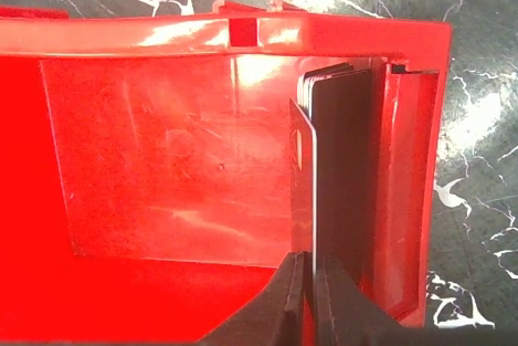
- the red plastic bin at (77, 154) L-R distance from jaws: 9.6cm to the left
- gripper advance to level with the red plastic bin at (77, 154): 6.8cm
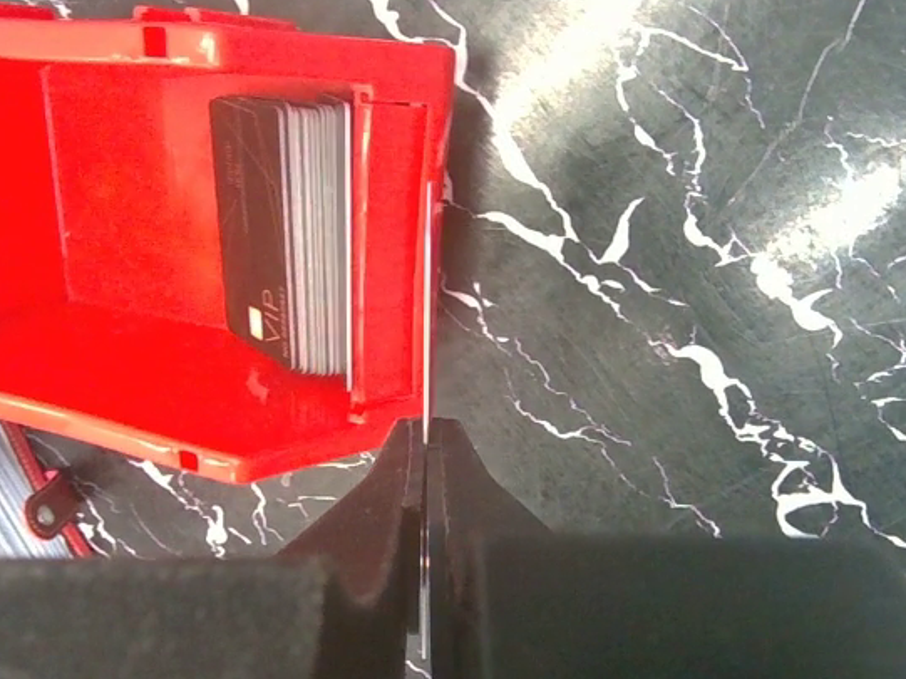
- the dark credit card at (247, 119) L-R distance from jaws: 5.2cm to the left
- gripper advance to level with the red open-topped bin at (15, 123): 15.0cm
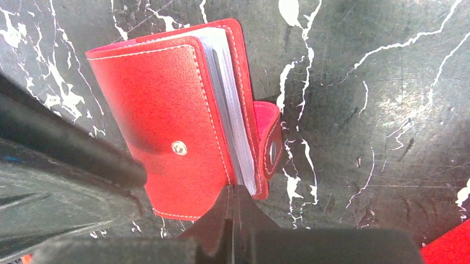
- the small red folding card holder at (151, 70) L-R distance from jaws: 2.9cm to the left
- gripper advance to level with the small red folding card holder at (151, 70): 2.2cm
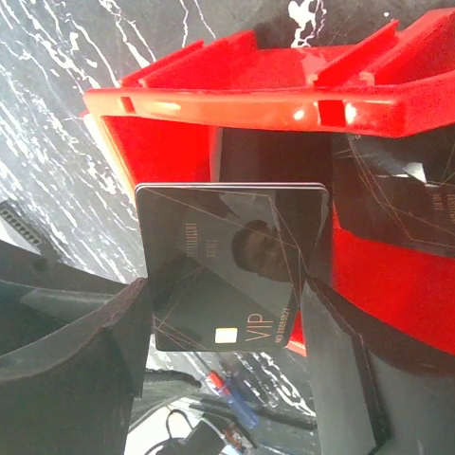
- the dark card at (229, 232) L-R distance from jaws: 0.6cm to the right
